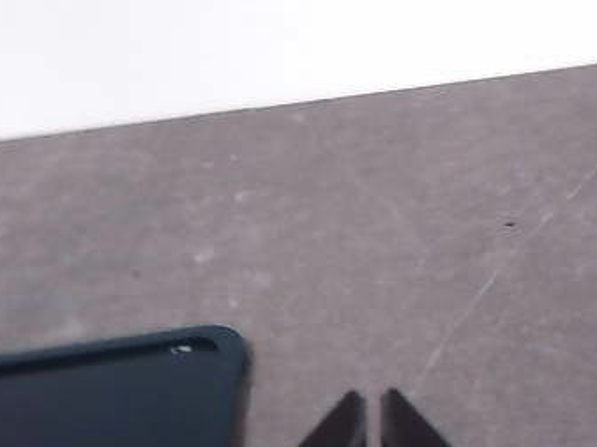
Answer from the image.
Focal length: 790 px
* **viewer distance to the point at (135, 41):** 73.6 centimetres.
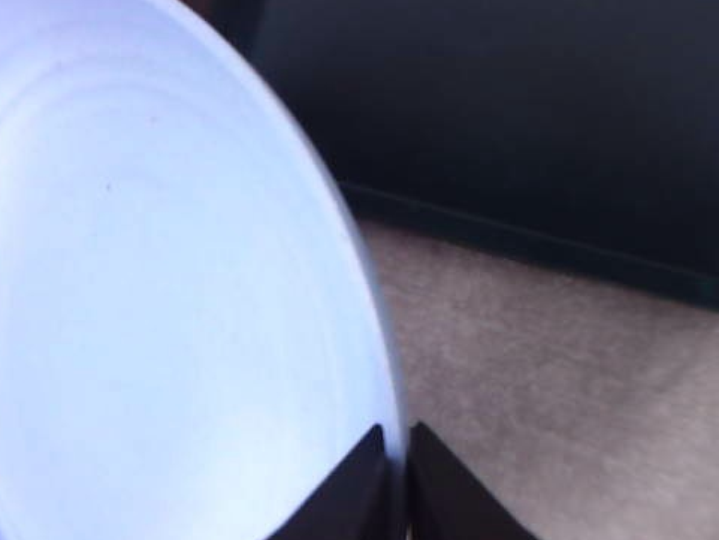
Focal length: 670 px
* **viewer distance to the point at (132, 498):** 17.9 centimetres.
